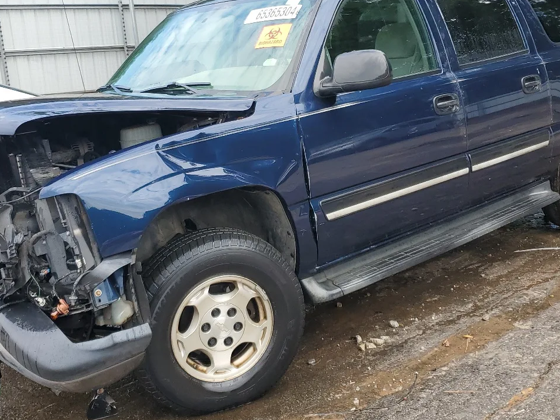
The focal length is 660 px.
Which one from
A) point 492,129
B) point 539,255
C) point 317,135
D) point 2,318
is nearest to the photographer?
point 2,318

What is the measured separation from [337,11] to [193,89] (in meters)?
0.89

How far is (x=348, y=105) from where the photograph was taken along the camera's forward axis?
3.33 meters

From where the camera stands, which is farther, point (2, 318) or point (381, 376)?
point (381, 376)

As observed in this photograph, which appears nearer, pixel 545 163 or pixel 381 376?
pixel 381 376

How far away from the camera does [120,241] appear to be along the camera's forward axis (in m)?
2.60

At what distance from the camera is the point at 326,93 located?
3212 mm

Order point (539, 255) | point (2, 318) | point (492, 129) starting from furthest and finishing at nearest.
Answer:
point (539, 255) > point (492, 129) > point (2, 318)

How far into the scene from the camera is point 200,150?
2837mm

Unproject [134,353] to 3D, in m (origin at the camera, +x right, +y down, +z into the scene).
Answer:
(-0.57, 0.56, 2.57)

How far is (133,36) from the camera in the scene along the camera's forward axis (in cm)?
1419

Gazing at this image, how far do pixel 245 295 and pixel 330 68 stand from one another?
4.08ft

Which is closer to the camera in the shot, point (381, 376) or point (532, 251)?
point (381, 376)

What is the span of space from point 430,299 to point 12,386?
8.18 feet

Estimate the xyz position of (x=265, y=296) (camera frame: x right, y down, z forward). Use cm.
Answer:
(-7, 39, 299)

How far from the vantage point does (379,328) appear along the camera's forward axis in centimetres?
383

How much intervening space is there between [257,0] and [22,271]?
6.68 feet

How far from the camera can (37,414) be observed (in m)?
3.21

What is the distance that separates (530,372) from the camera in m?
3.21

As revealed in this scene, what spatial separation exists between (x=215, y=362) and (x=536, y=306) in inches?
80.8

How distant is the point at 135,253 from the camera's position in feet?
8.77

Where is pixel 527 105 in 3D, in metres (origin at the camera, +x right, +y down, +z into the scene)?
(1.62, -0.69, 4.32)

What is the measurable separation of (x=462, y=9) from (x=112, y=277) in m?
2.77
